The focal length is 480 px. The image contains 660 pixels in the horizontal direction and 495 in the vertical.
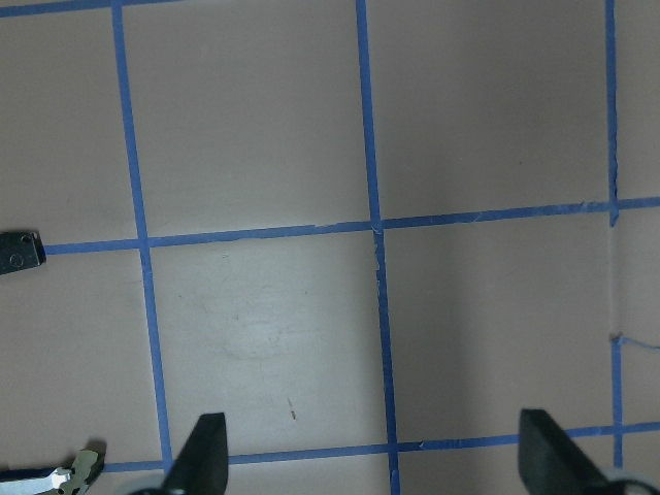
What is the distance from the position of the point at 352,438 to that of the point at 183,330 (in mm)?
214

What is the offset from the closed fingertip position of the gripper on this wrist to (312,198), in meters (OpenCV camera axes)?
(-0.033, -0.110, 0.330)

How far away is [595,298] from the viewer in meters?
0.498

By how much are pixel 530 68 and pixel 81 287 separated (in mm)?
509

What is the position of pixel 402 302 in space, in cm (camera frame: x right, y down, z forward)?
(7.3, 5.6, 50.0)

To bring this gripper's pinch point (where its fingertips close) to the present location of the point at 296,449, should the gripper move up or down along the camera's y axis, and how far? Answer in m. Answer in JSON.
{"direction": "down", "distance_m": 0.158}

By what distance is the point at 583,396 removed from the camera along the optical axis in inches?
20.02

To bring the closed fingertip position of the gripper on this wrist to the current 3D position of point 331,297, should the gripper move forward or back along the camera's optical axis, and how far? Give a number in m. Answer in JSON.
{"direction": "forward", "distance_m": 0.339}

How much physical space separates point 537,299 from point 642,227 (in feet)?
0.426

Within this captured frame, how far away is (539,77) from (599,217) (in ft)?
0.506

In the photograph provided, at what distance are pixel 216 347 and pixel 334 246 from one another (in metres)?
0.164

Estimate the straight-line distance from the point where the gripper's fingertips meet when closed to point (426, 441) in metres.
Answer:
0.395

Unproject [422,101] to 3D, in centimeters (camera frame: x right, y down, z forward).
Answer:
(9.0, -14.8, 48.0)

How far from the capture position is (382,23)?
472 mm

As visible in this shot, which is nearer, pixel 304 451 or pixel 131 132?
pixel 131 132

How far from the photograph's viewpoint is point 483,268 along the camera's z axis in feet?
1.627

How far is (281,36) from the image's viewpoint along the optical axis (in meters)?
0.474

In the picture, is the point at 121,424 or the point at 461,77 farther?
the point at 121,424

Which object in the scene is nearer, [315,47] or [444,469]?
[315,47]

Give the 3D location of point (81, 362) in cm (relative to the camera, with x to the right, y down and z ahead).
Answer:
(-26.6, 12.0, 50.7)

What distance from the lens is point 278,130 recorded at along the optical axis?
0.483 metres

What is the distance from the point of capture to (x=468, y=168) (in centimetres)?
48.6

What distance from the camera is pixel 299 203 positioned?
0.490 m

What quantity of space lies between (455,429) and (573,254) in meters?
0.223

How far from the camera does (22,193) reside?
0.490m
